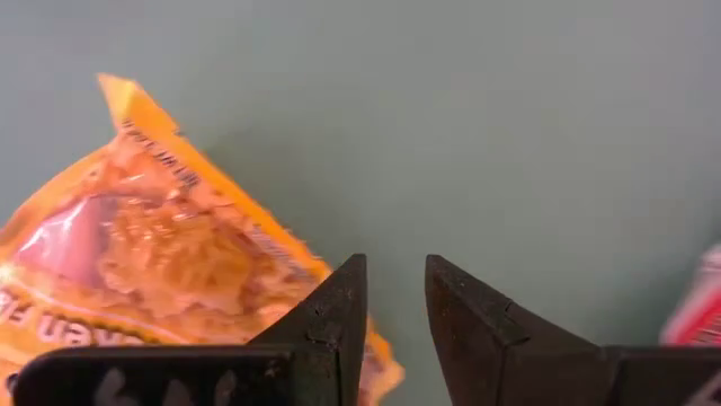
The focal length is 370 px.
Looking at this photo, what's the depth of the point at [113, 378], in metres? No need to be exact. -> About 0.04 m.
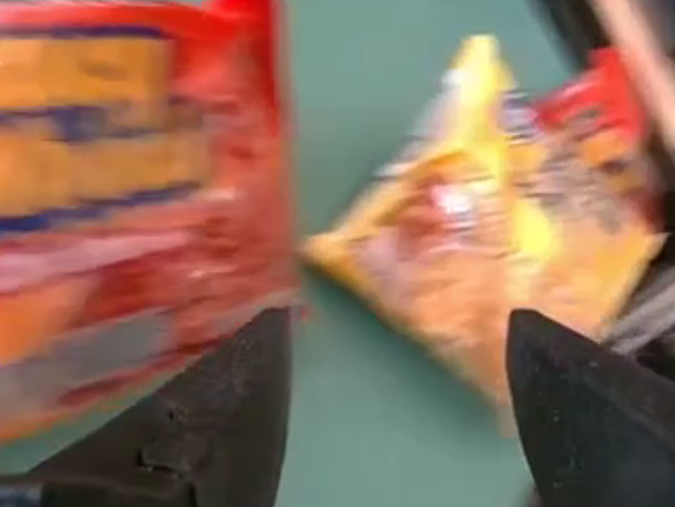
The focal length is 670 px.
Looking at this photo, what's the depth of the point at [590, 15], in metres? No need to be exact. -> About 0.44 m.
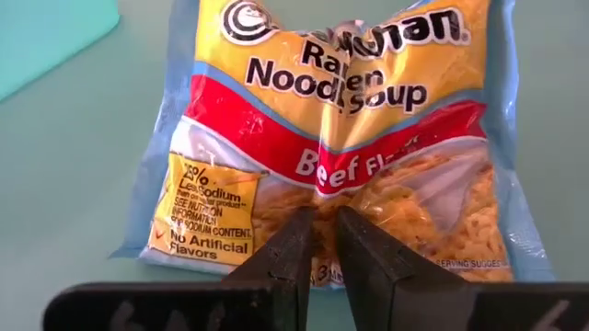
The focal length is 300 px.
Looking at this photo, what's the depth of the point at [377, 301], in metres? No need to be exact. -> About 0.07 m.
